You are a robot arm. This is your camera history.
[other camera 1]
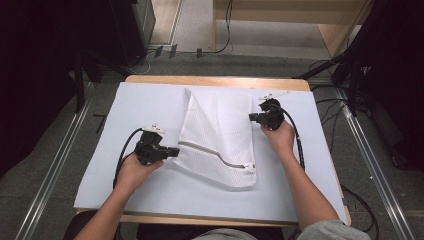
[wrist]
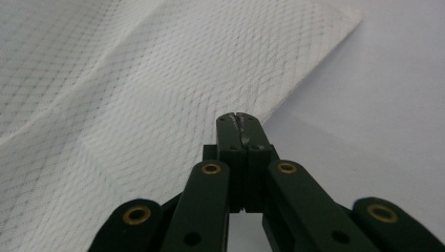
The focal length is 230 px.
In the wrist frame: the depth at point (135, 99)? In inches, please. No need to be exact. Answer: around 7 in
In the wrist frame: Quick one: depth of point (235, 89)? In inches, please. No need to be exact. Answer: around 6 in
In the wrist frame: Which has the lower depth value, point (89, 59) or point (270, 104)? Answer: point (270, 104)
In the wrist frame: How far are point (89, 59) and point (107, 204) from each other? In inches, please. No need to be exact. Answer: around 5 in
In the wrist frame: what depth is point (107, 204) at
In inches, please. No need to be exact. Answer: around 5 in
